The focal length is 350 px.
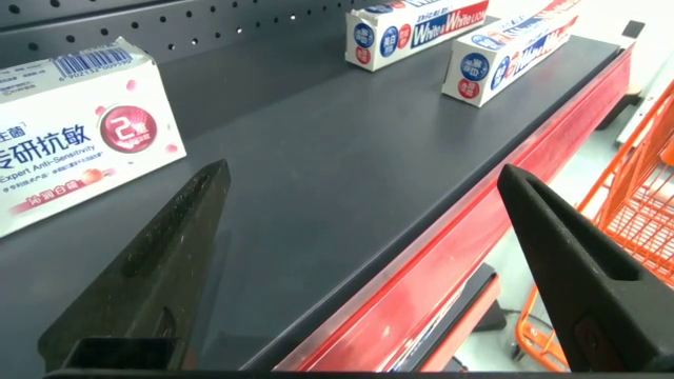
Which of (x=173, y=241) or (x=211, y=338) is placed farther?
(x=211, y=338)

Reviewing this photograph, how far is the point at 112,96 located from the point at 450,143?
212mm

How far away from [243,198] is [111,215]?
75 mm

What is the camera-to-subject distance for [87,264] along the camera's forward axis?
172 millimetres

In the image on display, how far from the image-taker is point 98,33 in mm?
308

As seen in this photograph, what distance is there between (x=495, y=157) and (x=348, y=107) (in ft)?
0.39

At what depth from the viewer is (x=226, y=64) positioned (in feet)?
1.13

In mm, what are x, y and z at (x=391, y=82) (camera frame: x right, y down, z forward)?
(50, -102, 313)

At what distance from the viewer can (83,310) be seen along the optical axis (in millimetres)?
69

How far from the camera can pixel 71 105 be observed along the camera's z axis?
6.90 inches

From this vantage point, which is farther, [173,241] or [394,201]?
[394,201]

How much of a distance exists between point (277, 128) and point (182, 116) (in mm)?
81

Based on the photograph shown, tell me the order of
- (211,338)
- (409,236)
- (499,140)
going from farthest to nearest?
(499,140) > (409,236) > (211,338)

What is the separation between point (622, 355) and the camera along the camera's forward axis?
0.07 metres

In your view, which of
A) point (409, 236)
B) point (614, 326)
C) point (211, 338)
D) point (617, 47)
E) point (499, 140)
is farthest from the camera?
point (617, 47)

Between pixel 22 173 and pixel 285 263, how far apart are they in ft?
0.47

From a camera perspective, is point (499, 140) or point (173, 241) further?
point (499, 140)

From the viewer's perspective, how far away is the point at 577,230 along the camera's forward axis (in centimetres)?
9.4

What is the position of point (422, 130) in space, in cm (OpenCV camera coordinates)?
(6.4, -4.8, 25.7)

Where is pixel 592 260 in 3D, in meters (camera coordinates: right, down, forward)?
(0.063, 0.016, 0.084)

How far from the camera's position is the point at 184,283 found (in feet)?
0.29

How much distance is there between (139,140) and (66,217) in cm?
5.8

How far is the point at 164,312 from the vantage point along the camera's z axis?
79 mm
